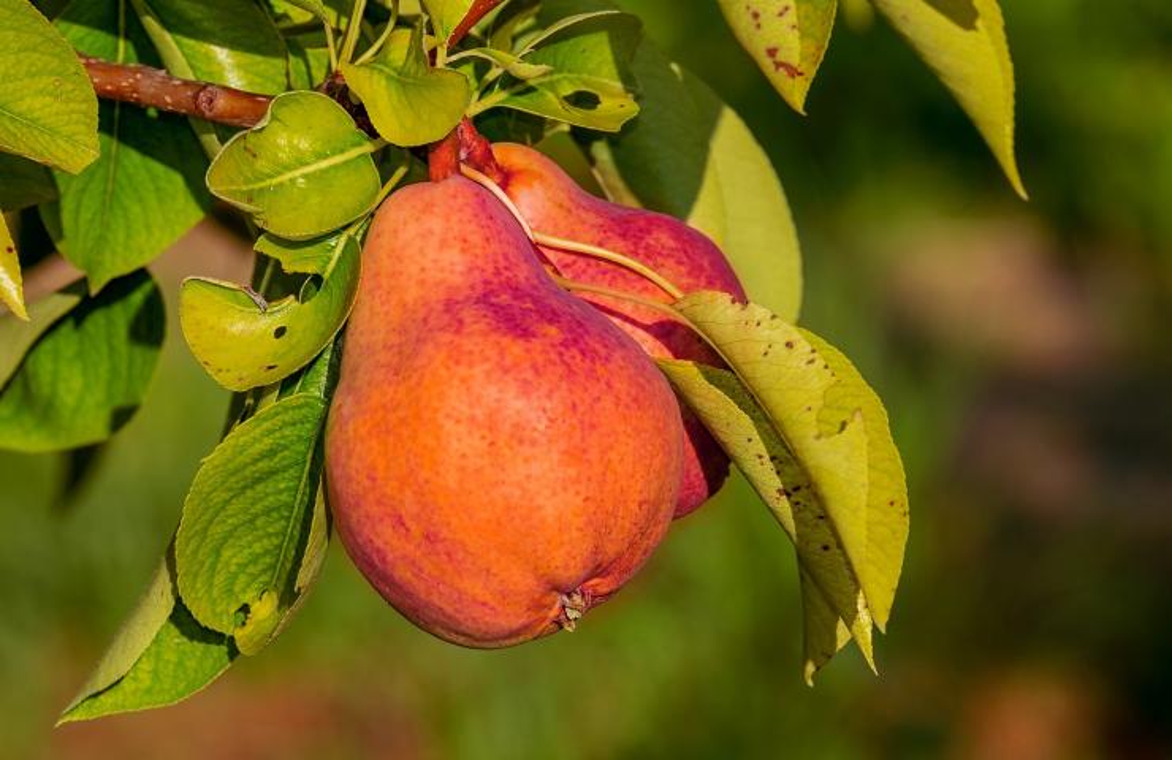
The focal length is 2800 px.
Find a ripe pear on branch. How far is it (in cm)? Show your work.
Position in the image: (491, 428)
Edges: (425, 184), (545, 634)
Apparent size = sqrt((545 - 425)^2 + (634 - 184)^2) = 466 px
Real size: about 8.8 cm
Distance = focal length * real size / apparent size = 2800 * 8.8 / 466 = 52.9 cm
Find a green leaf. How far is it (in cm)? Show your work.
Position in the image: (806, 452)
Edges: (718, 293), (889, 613)
Apparent size = sqrt((889 - 718)^2 + (613 - 293)^2) = 363 px
Real size: about 7.0 cm
Distance = focal length * real size / apparent size = 2800 * 7.0 / 363 = 54.0 cm
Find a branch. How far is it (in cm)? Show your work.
Position in the image: (175, 94)
Edges: (86, 72), (265, 113)
Apparent size = sqrt((265 - 86)^2 + (113 - 72)^2) = 184 px
Real size: about 3.8 cm
Distance = focal length * real size / apparent size = 2800 * 3.8 / 184 = 57.8 cm
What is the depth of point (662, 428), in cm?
53.5
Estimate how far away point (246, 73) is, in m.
0.61
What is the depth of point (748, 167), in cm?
68.8
